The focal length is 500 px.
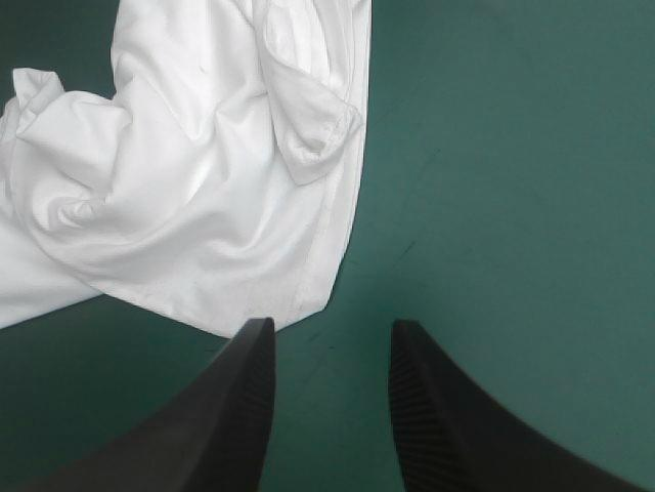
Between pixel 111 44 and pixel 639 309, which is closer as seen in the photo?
pixel 639 309

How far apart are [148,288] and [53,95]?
0.152m

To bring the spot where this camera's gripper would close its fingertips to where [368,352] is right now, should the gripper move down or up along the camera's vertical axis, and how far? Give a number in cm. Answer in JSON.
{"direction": "down", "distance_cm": 4.9}

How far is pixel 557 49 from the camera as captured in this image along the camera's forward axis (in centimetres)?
33.2

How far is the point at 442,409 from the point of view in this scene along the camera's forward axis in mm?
81

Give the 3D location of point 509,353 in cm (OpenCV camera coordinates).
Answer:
(11.0, 7.9, 30.6)

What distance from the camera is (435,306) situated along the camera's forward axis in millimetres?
315

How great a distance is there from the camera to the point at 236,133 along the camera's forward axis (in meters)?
0.345

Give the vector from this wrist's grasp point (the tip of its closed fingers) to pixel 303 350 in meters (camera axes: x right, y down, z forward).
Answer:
(-0.016, 0.048, 0.197)

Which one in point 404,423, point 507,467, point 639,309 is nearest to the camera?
point 507,467

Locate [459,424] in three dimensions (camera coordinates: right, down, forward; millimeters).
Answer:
(20, 30, 76)

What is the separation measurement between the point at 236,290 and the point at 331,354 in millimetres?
73

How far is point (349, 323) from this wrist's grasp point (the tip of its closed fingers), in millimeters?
200

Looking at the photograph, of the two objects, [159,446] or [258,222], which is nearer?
[159,446]

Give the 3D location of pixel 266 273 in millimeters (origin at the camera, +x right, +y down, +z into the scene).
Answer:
(-39, 33, 329)

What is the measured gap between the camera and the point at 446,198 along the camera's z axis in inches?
12.76

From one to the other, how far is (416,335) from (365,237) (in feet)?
0.718

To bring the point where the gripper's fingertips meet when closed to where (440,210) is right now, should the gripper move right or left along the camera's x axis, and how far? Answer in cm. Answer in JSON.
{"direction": "right", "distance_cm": 7.2}

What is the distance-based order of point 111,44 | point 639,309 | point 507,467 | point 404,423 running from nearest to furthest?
point 507,467
point 404,423
point 639,309
point 111,44

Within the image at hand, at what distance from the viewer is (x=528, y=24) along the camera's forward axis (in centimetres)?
33.7

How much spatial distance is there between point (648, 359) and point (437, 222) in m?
0.143

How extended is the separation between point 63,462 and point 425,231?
27.5 centimetres

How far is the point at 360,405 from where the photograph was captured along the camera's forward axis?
0.311 meters

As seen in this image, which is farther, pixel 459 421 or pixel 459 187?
pixel 459 187

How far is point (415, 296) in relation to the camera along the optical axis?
31.7cm

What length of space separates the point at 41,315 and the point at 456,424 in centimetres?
34.2

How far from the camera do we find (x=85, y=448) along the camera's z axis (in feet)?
1.074
